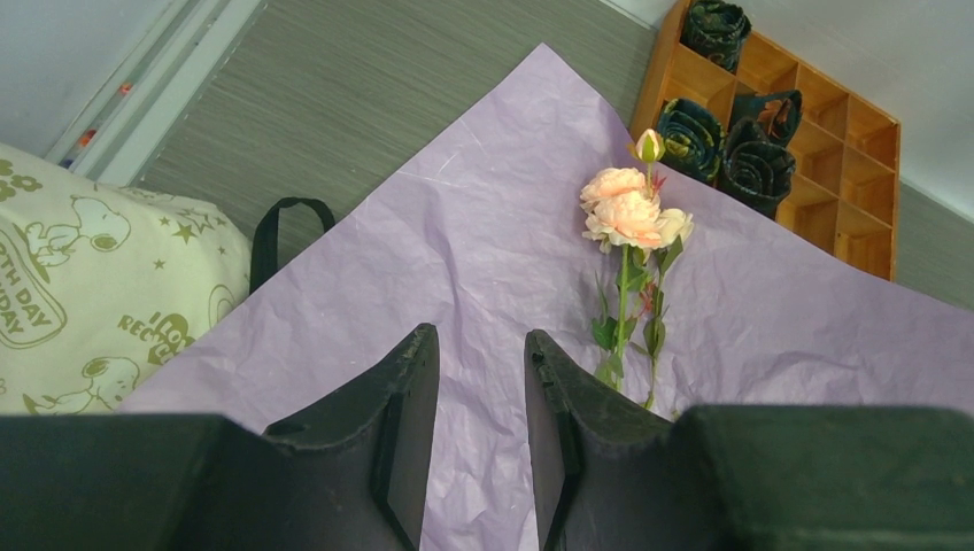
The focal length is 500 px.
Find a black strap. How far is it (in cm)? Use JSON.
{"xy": [265, 234], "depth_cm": 37.7}
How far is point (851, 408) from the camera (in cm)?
3.4
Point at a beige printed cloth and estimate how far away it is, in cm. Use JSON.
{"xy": [126, 258], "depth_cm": 29.1}
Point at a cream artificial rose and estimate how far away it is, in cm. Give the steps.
Position in the image: (624, 217)
Opposite edges: (586, 225), (657, 218)
Size in pixels = √((657 - 586)² + (225 - 218)²) = 71 px
Real size ≈ 6.5 cm
Depth = focal length · real size / size in pixels = 500 · 6.5 / 71 = 45.8 cm
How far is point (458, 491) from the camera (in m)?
0.368
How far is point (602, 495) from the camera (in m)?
0.052
